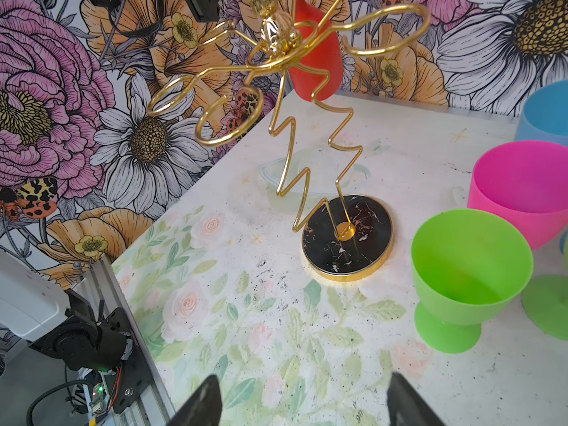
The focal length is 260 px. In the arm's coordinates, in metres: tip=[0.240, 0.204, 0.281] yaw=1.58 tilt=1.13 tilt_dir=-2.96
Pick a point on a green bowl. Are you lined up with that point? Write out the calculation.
Green bowl: at (471, 254)
Going straight down, the gripper lands at: (379, 424)
Error right in the picture ≈ 0.123 m
Error up in the picture ≈ 0.123 m
Picture right, in the arm's axes = (cos(yaw), sin(yaw)) = (cos(1.58), sin(1.58)) = (-0.009, 1.000)
Picture up, in the arm's axes = (-sin(yaw), cos(yaw)) = (-1.000, -0.009)
Move = error right × picture right + error up × picture up = 0.123 × (-0.009, 1.000) + 0.123 × (-1.000, -0.009) = (-0.124, 0.122) m
Target = tip + move = (0.240, 0.204) + (-0.124, 0.122) = (0.116, 0.326) m
Distance to move = √((-0.124)² + 0.122²) = 0.174 m
Lined up (within 0.02 m)? 0.174 ≥ 0.02, so no
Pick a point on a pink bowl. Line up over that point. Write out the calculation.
Pink bowl: at (533, 181)
Going straight down, the gripper lands at: (379, 424)
Error right in the picture ≈ 0.198 m
Error up in the picture ≈ 0.180 m
Picture right, in the arm's axes = (cos(yaw), sin(yaw)) = (cos(1.58), sin(1.58)) = (-0.009, 1.000)
Picture up, in the arm's axes = (-sin(yaw), cos(yaw)) = (-1.000, -0.009)
Move = error right × picture right + error up × picture up = 0.198 × (-0.009, 1.000) + 0.180 × (-1.000, -0.009) = (-0.182, 0.196) m
Target = tip + move = (0.240, 0.204) + (-0.182, 0.196) = (0.058, 0.400) m
Distance to move = √((-0.182)² + 0.196²) = 0.267 m
Already lined up (within 0.02 m)? 0.267 ≥ 0.02, so no
